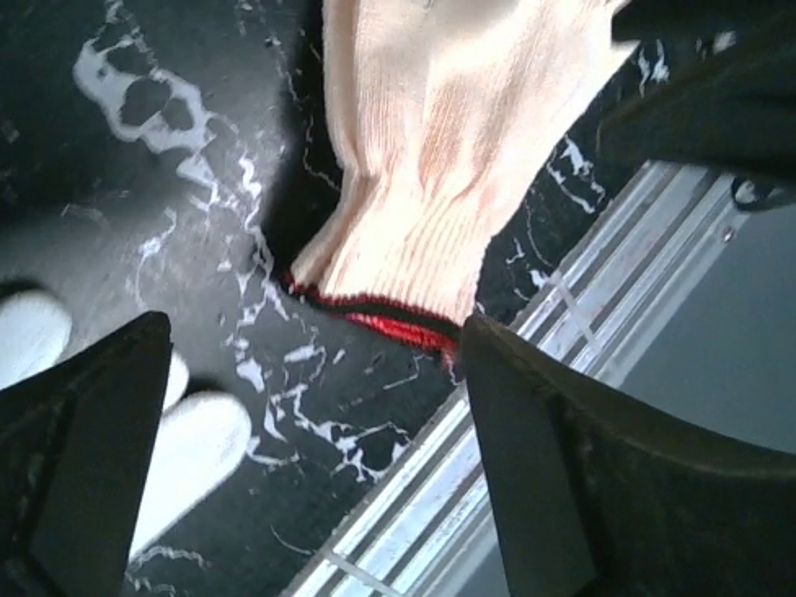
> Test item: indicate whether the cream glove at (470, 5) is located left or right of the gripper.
right
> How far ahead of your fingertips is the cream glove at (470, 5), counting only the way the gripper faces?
approx. 11.9 cm
